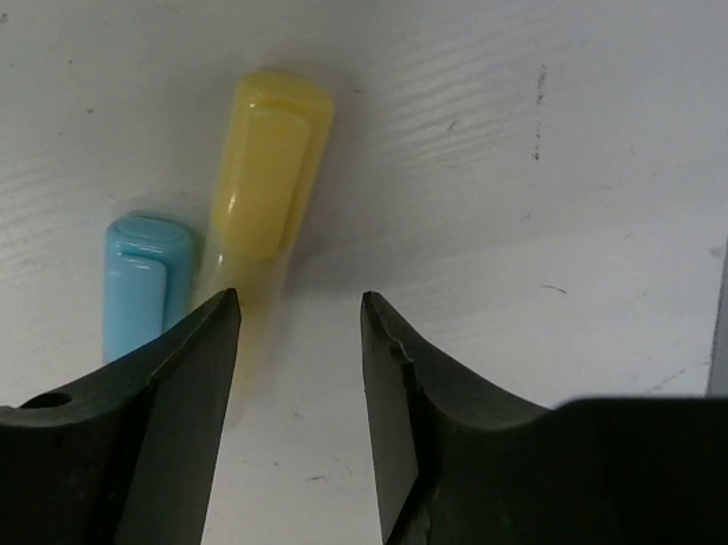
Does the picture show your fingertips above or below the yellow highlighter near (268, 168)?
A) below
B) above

A

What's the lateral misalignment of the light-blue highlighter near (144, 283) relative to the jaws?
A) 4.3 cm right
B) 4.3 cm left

B

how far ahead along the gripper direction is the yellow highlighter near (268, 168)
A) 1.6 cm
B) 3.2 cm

A

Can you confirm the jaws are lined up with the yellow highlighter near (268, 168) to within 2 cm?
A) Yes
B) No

B

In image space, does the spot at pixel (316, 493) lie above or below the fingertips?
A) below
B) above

A

